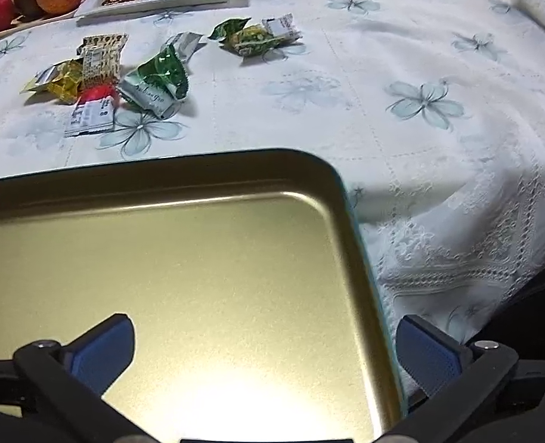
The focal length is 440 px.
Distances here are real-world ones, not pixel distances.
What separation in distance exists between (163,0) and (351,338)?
1.688ft

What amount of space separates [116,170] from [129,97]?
0.430 ft

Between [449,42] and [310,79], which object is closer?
[310,79]

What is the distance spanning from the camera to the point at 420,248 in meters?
0.272

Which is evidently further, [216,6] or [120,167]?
[216,6]

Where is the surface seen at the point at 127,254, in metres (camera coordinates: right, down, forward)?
(-0.089, 0.021, 0.266)

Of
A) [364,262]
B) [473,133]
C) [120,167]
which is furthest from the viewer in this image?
[473,133]

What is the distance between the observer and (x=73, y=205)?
0.948 feet

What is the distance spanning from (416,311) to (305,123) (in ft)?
0.570

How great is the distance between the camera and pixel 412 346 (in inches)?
4.36

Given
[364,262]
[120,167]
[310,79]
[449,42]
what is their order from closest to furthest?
[364,262] → [120,167] → [310,79] → [449,42]

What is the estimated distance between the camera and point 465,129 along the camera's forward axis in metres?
0.351

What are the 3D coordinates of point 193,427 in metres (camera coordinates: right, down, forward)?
(-0.037, 0.098, 0.193)

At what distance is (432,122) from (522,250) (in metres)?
0.130

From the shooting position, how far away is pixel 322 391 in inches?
8.00

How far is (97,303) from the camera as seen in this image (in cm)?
24.2

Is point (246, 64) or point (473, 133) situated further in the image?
point (246, 64)

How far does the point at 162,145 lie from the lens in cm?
34.2

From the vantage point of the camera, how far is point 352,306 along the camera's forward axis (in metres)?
0.233

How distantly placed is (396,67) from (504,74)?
0.121 meters

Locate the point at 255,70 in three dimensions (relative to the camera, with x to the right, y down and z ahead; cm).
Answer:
(-1.7, -14.9, 42.3)

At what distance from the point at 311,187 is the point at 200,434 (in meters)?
0.165

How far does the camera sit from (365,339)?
217 millimetres
